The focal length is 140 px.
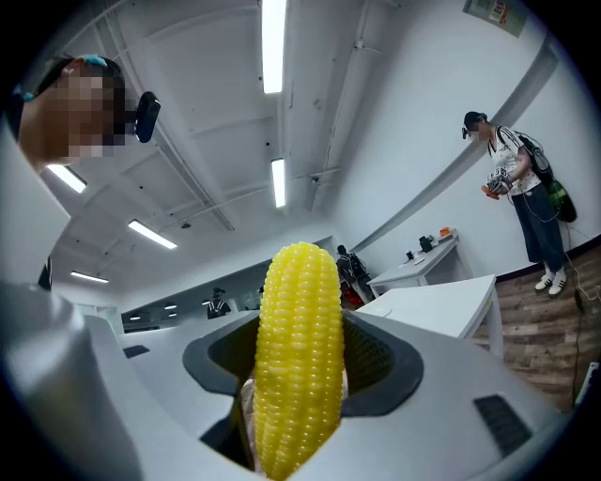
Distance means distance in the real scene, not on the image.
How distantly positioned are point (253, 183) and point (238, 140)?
1.046m

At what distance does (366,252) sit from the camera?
10.806ft

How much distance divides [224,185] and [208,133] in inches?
44.60

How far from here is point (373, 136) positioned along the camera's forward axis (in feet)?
5.874

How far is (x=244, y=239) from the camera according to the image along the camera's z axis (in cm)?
385.7

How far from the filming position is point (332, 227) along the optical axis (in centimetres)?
424.6

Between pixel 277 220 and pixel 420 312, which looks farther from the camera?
pixel 277 220

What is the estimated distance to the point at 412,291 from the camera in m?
0.744

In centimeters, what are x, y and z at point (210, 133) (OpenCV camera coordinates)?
(-134.6, -157.9, 160.5)

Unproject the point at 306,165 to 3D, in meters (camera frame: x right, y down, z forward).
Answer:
(0.109, -1.616, 2.878)

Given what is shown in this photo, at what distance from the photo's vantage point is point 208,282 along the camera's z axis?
11.092 ft

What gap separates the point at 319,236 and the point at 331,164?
6.528 feet

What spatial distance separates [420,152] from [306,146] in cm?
190.1

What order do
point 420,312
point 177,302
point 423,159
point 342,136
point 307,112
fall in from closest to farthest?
point 420,312, point 423,159, point 307,112, point 342,136, point 177,302

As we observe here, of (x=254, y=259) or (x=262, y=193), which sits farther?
(x=254, y=259)

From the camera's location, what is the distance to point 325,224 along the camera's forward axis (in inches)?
167.54

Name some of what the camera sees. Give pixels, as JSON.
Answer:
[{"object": "corn cob", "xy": [300, 361]}]

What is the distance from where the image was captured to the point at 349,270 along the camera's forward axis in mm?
2845
